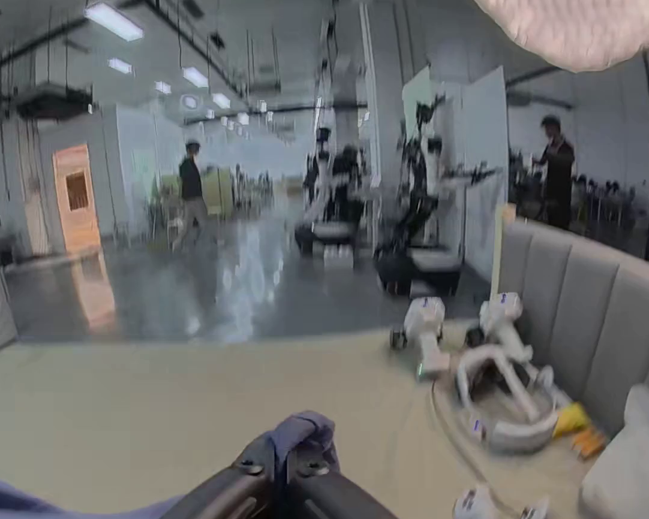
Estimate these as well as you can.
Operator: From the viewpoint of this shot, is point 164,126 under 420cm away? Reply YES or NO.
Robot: NO.
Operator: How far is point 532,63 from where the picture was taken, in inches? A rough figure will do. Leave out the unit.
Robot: 260
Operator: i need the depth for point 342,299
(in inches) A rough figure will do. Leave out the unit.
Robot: 109
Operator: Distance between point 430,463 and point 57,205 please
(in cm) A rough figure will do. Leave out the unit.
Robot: 864
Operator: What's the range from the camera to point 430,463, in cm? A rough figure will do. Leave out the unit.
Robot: 54
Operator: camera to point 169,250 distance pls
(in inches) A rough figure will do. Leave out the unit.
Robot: 205
